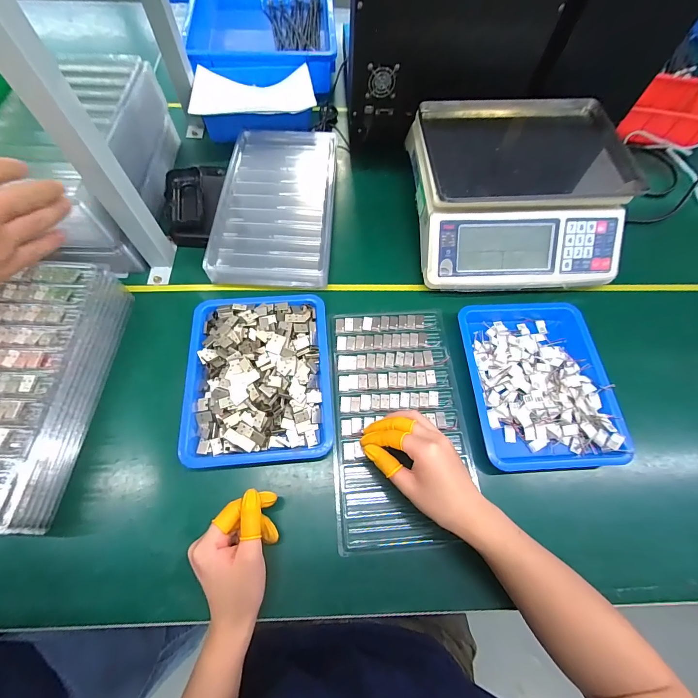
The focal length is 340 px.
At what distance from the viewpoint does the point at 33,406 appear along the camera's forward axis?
358 millimetres

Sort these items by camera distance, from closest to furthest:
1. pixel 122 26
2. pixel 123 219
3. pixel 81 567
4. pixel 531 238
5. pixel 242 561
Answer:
pixel 242 561 → pixel 81 567 → pixel 123 219 → pixel 531 238 → pixel 122 26

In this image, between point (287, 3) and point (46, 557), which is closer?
point (46, 557)

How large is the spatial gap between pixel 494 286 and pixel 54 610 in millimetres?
644

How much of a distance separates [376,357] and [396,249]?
0.232 meters

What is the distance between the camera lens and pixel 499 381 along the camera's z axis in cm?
43.6

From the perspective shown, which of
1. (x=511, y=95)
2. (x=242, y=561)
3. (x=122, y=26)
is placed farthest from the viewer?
(x=122, y=26)

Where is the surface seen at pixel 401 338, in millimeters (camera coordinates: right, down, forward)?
(72, -15, 467)

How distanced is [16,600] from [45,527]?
7.5cm

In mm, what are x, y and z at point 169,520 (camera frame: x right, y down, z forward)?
(-204, 195, 386)

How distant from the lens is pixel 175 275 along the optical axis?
1.730ft

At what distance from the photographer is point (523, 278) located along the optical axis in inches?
19.29

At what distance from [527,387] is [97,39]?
3.757 feet

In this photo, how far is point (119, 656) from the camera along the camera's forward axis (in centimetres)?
42.4

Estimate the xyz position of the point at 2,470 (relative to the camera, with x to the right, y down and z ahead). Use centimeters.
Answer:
(-33.6, 11.8, 32.9)

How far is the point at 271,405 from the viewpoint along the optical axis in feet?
1.306

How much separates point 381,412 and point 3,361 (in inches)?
16.72

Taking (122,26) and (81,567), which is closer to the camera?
(81,567)

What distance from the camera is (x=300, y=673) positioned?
31.5 cm

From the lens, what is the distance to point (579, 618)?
304 mm

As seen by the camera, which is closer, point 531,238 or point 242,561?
point 242,561

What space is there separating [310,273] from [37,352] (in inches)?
13.01

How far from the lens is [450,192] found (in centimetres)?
44.2
